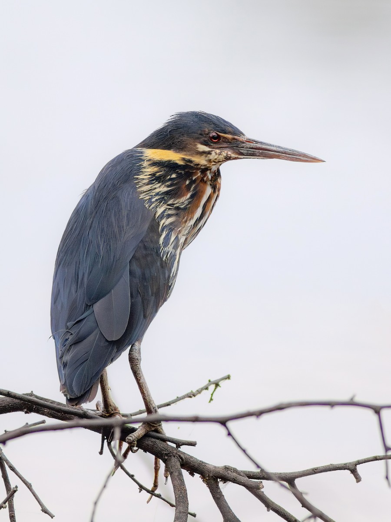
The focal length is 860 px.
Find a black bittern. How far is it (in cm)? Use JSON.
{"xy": [137, 245], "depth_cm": 74.5}
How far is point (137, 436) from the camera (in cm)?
69.7
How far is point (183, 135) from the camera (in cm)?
78.7
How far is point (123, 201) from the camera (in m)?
0.756
